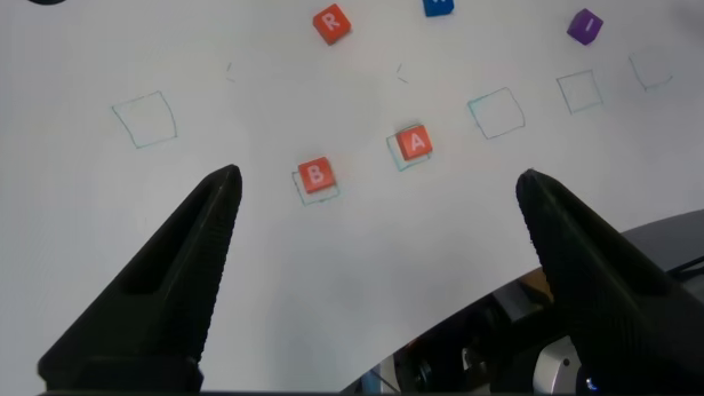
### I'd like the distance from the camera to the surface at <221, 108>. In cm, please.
37.9cm.

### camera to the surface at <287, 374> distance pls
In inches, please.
14.8in.

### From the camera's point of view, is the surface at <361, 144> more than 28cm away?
Yes.

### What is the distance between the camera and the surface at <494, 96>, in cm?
43.2cm.

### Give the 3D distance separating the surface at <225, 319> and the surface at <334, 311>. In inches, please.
4.3in.

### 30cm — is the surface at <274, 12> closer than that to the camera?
No.

